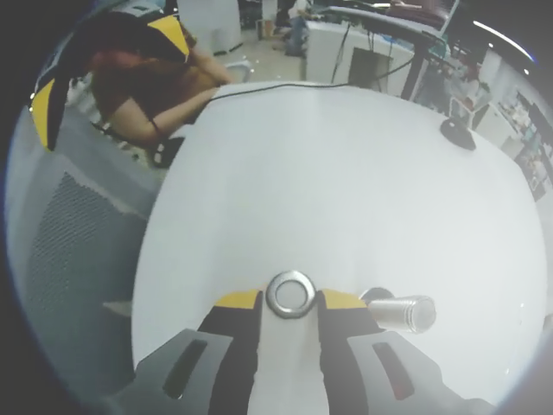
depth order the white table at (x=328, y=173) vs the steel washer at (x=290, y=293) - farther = The white table
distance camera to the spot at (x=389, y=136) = 7.9 in
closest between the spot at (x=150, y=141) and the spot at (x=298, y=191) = The spot at (x=298, y=191)
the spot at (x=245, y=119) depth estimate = 8.6 in
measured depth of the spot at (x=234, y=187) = 6.6 in
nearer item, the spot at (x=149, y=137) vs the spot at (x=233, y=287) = The spot at (x=233, y=287)
